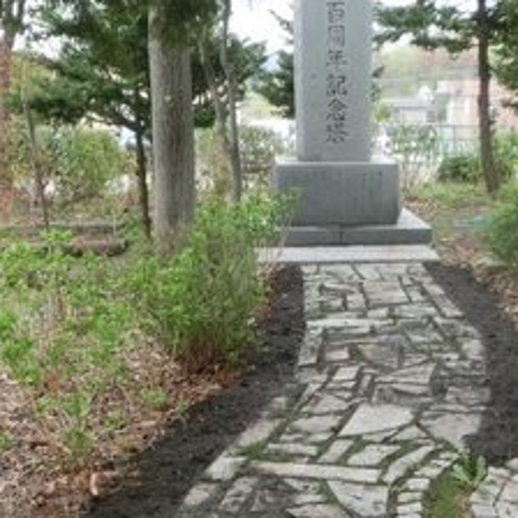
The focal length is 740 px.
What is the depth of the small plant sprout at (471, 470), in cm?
296.9
